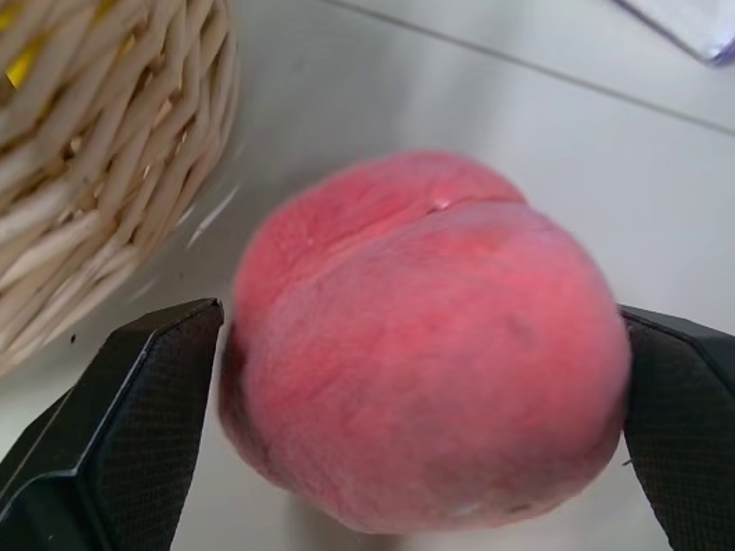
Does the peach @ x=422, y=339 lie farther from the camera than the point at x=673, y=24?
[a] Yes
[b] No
[b]

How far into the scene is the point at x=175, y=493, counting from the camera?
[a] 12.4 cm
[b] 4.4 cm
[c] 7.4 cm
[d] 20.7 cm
[c]

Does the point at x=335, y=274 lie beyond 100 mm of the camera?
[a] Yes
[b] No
[b]

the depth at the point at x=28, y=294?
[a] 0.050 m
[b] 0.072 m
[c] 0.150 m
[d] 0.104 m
[d]

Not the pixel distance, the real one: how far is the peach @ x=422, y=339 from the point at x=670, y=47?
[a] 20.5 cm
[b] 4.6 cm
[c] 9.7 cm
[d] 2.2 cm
[a]

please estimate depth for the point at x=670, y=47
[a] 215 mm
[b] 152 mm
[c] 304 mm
[a]

